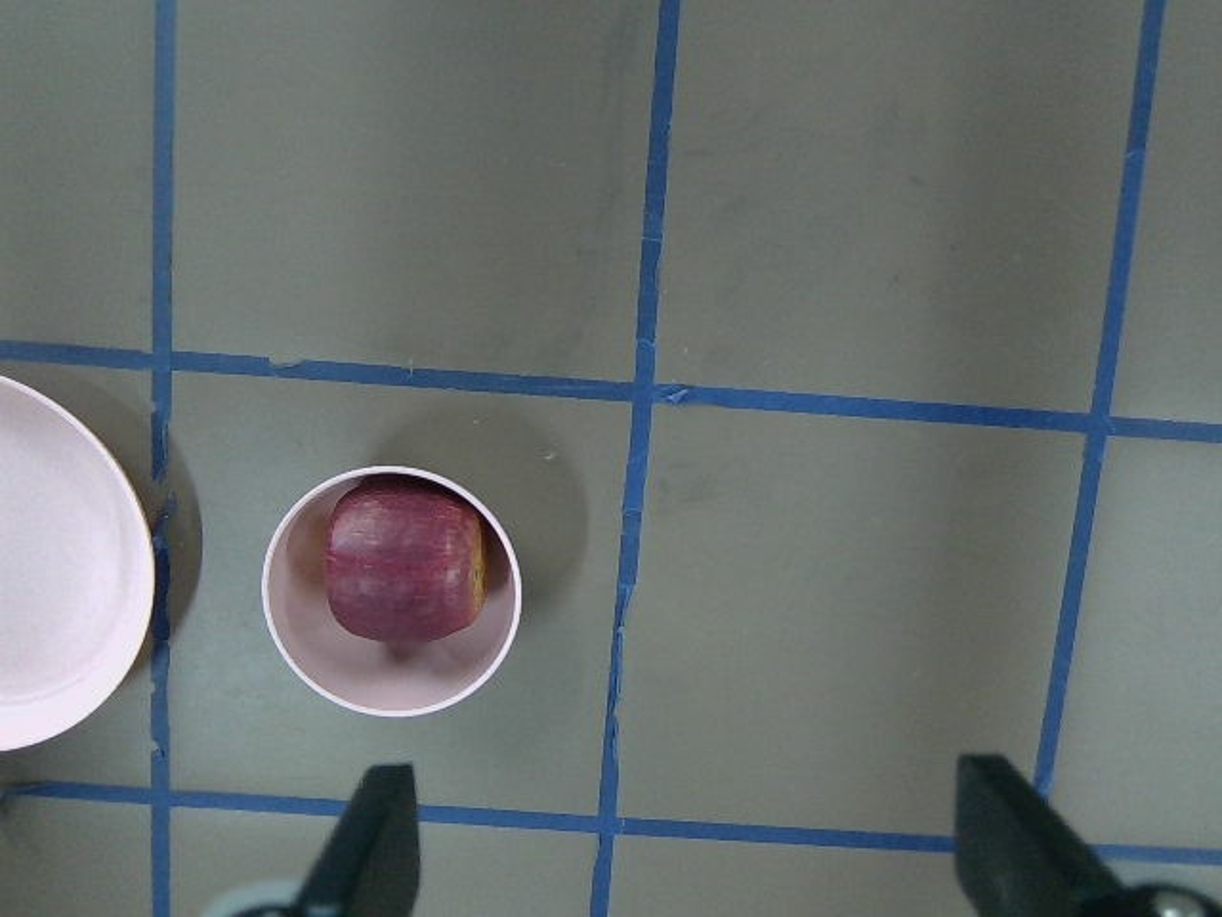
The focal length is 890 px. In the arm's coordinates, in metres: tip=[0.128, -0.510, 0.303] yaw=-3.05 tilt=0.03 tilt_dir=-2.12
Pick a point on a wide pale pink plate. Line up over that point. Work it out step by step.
Wide pale pink plate: pixel (73, 530)
Spot straight below the gripper: (631, 527)
Gap right in the picture ≈ -0.286 m
Gap up in the picture ≈ 0.005 m
Picture right, in the arm's axes = (cos(yaw), sin(yaw)) = (cos(-3.05), sin(-3.05)) = (-0.996, -0.091)
Picture up, in the arm's axes = (-sin(yaw), cos(yaw)) = (0.091, -0.996)
Move = gap right · picture right + gap up · picture up = -0.286 · (-0.996, -0.091) + 0.005 · (0.091, -0.996) = (0.285, 0.021) m
Target = tip + move = (0.128, -0.510) + (0.285, 0.021) = (0.413, -0.489) m
Length of the move = √(0.285² + 0.021²) = 0.286 m
Lined up before moving (within 0.02 m)? 0.286 ≥ 0.02, so no
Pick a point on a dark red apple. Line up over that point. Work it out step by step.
Dark red apple: pixel (405, 539)
Spot straight below the gripper: (631, 527)
Gap right in the picture ≈ -0.103 m
Gap up in the picture ≈ 0.006 m
Picture right, in the arm's axes = (cos(yaw), sin(yaw)) = (cos(-3.05), sin(-3.05)) = (-0.996, -0.091)
Picture up, in the arm's axes = (-sin(yaw), cos(yaw)) = (0.091, -0.996)
Move = gap right · picture right + gap up · picture up = -0.103 · (-0.996, -0.091) + 0.006 · (0.091, -0.996) = (0.103, 0.003) m
Target = tip + move = (0.128, -0.510) + (0.103, 0.003) = (0.231, -0.507) m
Length of the move = √(0.103² + 0.003²) = 0.103 m
Lined up before moving (within 0.02 m)? 0.103 ≥ 0.02, so no
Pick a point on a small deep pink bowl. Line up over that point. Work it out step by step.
Small deep pink bowl: pixel (371, 677)
Spot straight below the gripper: (631, 527)
Gap right in the picture ≈ -0.130 m
Gap up in the picture ≈ -0.067 m
Picture right, in the arm's axes = (cos(yaw), sin(yaw)) = (cos(-3.05), sin(-3.05)) = (-0.996, -0.091)
Picture up, in the arm's axes = (-sin(yaw), cos(yaw)) = (0.091, -0.996)
Move = gap right · picture right + gap up · picture up = -0.130 · (-0.996, -0.091) + (-0.067) · (0.091, -0.996) = (0.123, 0.079) m
Target = tip + move = (0.128, -0.510) + (0.123, 0.079) = (0.251, -0.431) m
Length of the move = √(0.123² + 0.079²) = 0.146 m
Lined up before moving (within 0.02 m)? 0.146 ≥ 0.02, so no
